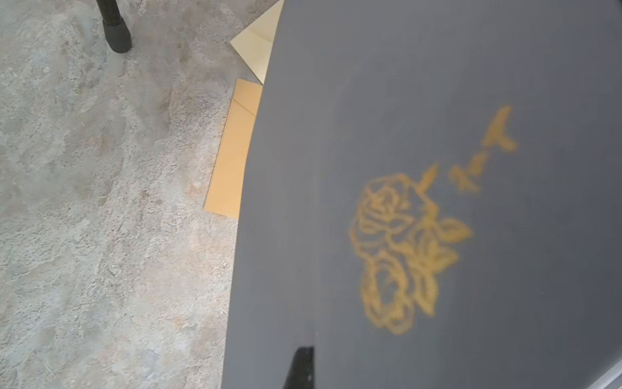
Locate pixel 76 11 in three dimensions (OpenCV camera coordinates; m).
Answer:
(-0.192, -0.142, 0.278)

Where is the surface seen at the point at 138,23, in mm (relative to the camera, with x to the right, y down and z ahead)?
(-143, -134, 281)

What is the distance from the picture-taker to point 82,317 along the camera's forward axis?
0.931ft

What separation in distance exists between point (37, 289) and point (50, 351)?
4.6 cm

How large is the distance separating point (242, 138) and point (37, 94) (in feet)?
0.55

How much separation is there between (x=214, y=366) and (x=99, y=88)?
23.1 cm

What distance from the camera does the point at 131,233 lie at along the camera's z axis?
0.934 feet

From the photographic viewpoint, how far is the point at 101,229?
0.930 feet

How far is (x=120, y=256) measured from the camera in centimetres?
28.4

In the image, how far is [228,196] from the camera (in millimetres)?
287

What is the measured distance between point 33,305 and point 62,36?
20.1cm

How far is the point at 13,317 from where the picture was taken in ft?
0.92

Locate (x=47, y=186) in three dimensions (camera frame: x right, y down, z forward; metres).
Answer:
(-0.210, -0.007, 0.281)

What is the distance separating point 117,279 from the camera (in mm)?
285

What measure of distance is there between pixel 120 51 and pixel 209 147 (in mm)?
103

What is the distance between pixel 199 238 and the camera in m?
0.29

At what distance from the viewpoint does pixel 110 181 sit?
0.929 ft

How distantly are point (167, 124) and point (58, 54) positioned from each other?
102 millimetres
